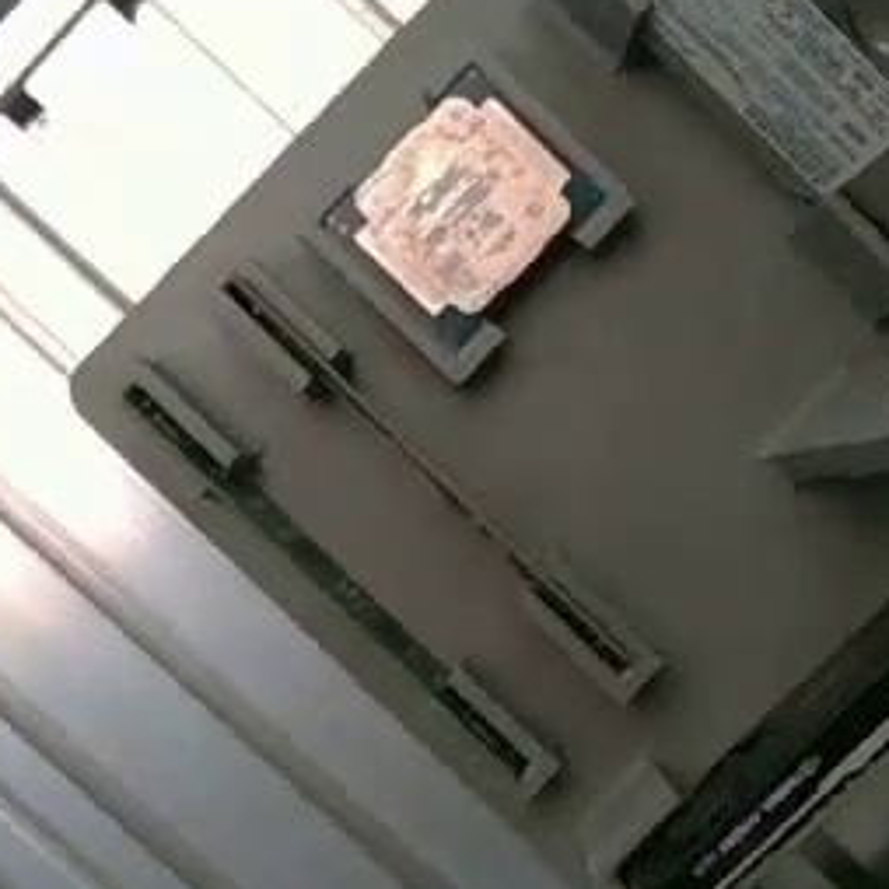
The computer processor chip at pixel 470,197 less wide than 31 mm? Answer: No
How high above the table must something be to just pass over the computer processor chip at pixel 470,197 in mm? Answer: 25 mm
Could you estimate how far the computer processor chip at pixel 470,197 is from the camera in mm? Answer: 340 mm
